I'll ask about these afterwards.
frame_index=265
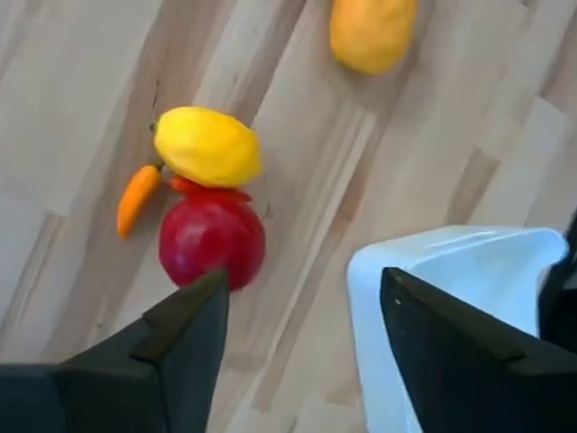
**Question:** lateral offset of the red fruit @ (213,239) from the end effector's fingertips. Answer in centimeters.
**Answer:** 4.6cm to the left

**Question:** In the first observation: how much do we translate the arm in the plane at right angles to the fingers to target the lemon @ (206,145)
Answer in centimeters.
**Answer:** 5.1cm to the left, 1.8cm up

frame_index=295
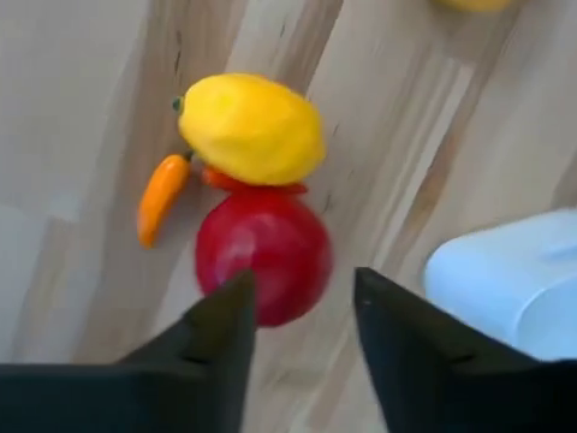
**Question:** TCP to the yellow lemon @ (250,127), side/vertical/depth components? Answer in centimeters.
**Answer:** 2.0cm to the left, 3.6cm up, 6.9cm forward

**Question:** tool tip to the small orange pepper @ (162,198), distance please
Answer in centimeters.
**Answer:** 11.2cm

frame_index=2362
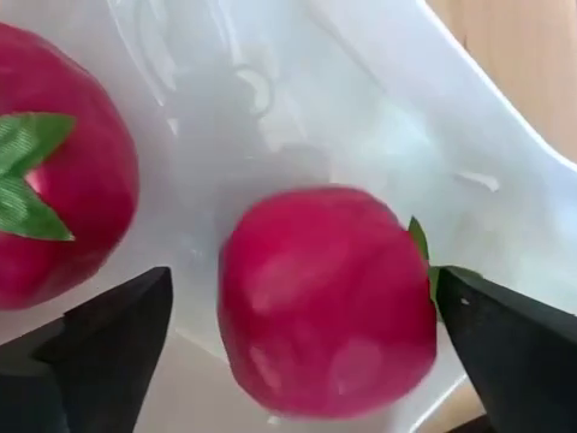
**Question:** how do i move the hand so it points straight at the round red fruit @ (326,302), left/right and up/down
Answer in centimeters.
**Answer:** 0.4cm to the right, 0.0cm down

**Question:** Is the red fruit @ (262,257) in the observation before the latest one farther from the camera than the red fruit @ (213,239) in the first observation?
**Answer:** no

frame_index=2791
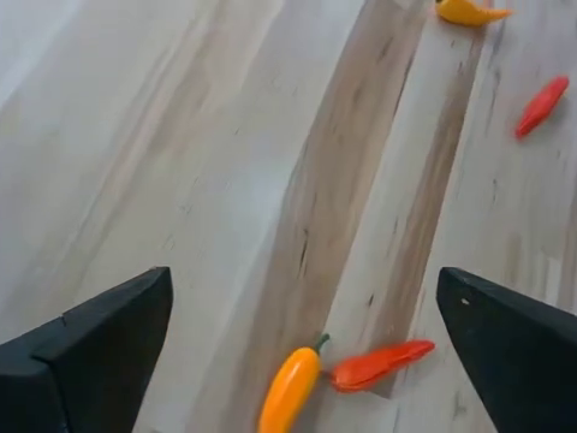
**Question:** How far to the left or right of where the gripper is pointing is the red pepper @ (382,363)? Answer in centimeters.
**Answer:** 4.1cm to the right

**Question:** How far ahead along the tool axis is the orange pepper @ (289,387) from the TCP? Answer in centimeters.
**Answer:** 3.7cm

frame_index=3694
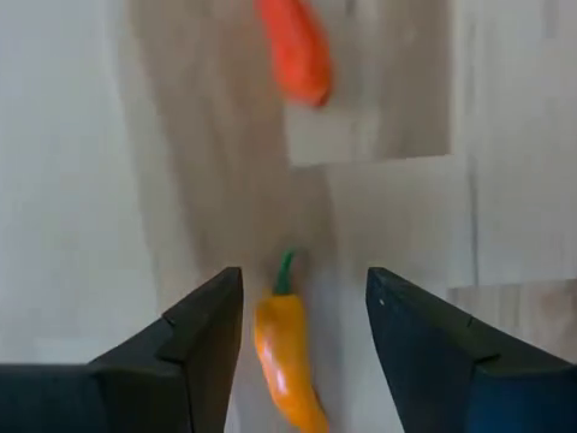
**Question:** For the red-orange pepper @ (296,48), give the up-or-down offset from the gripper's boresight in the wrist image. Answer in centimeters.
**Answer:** 6.2cm up

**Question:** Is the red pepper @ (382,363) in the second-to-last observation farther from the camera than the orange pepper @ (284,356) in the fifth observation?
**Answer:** yes

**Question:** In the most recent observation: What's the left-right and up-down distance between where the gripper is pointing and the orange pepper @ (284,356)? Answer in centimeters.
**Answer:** 0.7cm to the left, 1.9cm down

